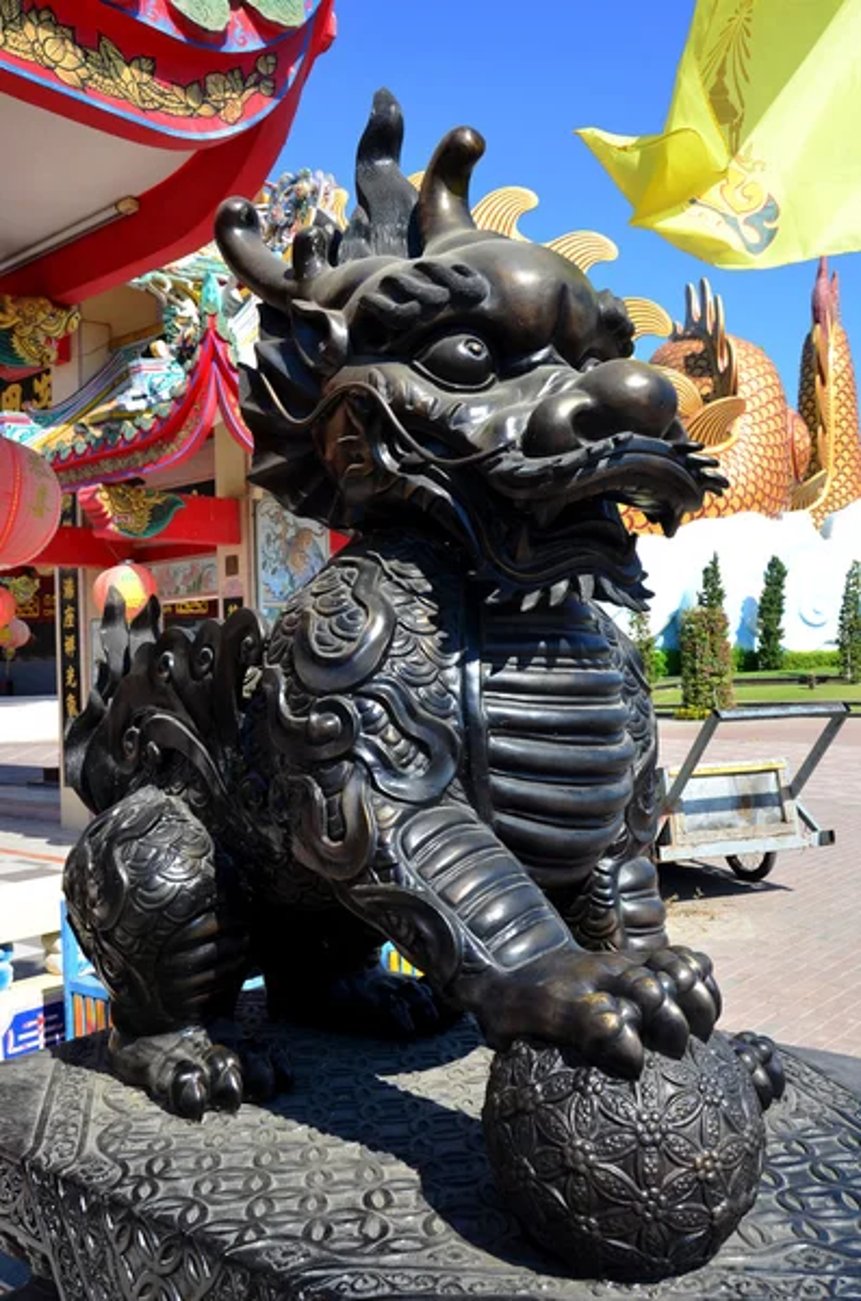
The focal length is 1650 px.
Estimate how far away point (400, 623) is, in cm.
234.5
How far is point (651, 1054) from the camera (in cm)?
203.3
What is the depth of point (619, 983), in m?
2.027
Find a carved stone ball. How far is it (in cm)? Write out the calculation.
Location: (625, 1156)
Edges: (486, 1137), (760, 1174)
Span in pixels = √((760 − 486)² + (1174 − 1137)²) = 276 px
True span ≈ 33.3 cm
Distance from the camera = focal length × true span / span in pixels = 1650 × 33.3 / 276 = 199.1 cm
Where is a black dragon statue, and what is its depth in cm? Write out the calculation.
Location: (404, 673)
Edges: (283, 1080), (482, 144)
Span in pixels = √((482 − 283)² + (1080 − 144)²) = 957 px
True span ≈ 137.7 cm
Distance from the camera = focal length × true span / span in pixels = 1650 × 137.7 / 957 = 237.4 cm
